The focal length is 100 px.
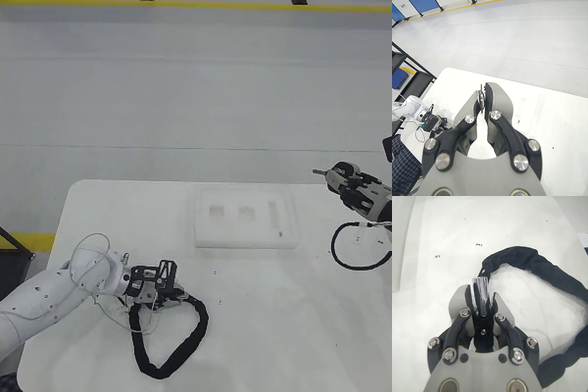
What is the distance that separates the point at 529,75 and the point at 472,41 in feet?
4.236

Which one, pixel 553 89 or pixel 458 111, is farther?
pixel 553 89

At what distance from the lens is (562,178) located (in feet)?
1.189

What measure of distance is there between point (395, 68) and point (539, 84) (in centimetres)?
143.1

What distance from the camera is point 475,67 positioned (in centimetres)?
155.9

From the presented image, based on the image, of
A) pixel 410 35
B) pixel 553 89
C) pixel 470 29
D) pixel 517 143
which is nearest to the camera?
pixel 517 143

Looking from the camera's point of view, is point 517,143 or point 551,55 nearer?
point 517,143

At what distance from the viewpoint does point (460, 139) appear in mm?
74

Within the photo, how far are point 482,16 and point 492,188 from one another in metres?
2.883

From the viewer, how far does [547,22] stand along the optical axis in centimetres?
153.7

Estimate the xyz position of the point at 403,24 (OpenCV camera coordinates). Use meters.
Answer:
(-3.744, -3.183, 3.822)

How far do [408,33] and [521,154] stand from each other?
4.899 meters

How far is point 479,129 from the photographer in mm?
520

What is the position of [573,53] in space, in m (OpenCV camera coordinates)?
(1.020, -0.539, 1.199)

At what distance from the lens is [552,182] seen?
0.366 meters

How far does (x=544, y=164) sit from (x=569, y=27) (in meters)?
1.860

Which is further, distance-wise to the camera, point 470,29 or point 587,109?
point 470,29

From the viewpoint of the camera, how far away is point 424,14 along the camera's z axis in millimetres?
3478

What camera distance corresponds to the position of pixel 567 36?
51.95 inches

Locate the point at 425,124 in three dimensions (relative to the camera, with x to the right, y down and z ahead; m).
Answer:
(-0.276, 0.114, 0.425)

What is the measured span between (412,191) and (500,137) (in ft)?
3.727

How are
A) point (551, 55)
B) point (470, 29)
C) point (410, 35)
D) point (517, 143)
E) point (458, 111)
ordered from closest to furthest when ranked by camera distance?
point (517, 143) < point (458, 111) < point (551, 55) < point (470, 29) < point (410, 35)

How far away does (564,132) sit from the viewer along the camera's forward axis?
418mm
